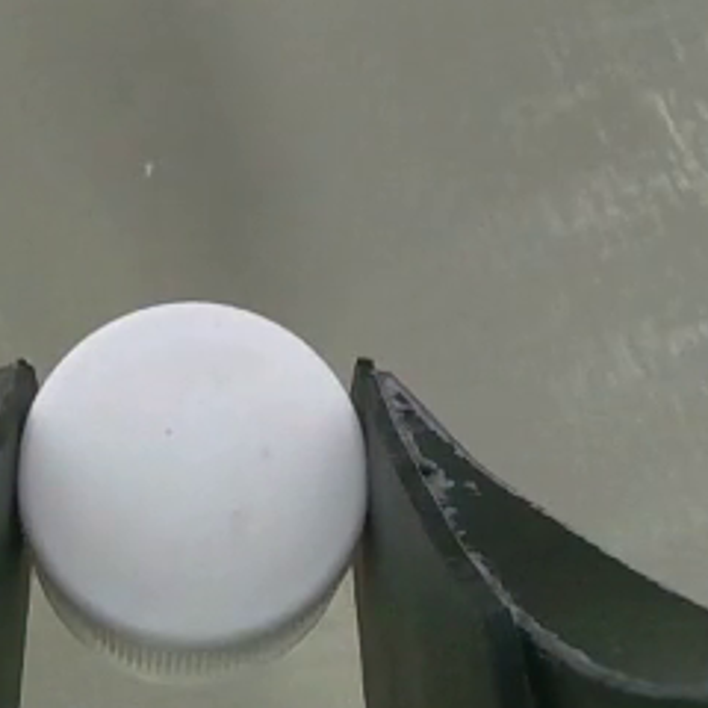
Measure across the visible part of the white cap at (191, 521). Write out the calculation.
Physical size ≈ 4.1 cm
Edges: (191, 302), (191, 671)
Size in the image = 671 − 302 = 369 px
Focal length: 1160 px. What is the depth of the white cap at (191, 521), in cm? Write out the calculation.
Distance from the camera = focal length × physical size ÷ size in the image = 1160 × 4.1 ÷ 369 = 12.9 cm
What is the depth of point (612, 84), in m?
0.222
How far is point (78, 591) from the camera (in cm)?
11.9
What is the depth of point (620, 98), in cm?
22.2
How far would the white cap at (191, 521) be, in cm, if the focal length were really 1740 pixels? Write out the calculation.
Distance from the camera = focal length × physical size ÷ size in the image = 1740 × 4.1 ÷ 369 = 19.3 cm
